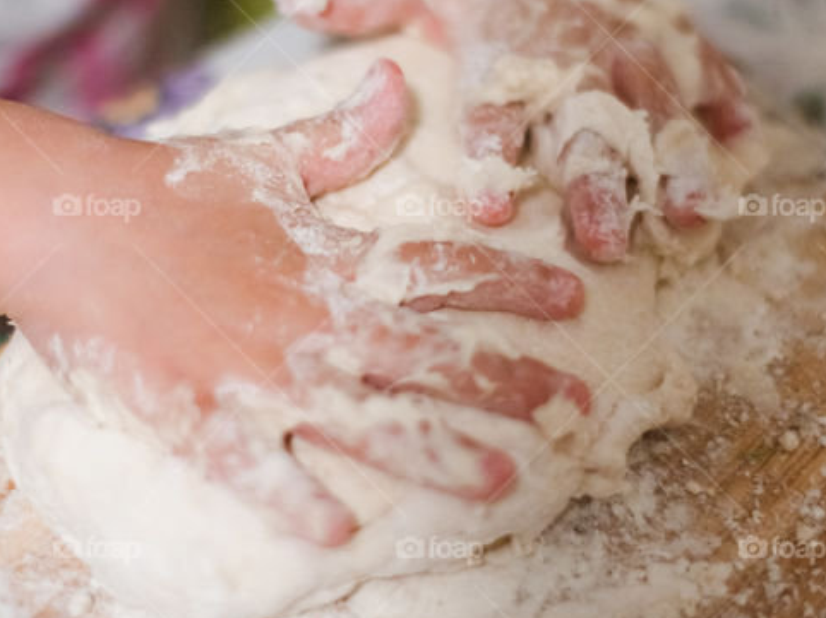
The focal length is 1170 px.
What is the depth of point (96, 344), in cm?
25.1
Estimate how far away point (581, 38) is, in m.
0.292
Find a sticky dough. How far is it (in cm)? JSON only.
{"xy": [401, 521], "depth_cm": 24.6}
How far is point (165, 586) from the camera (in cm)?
24.5
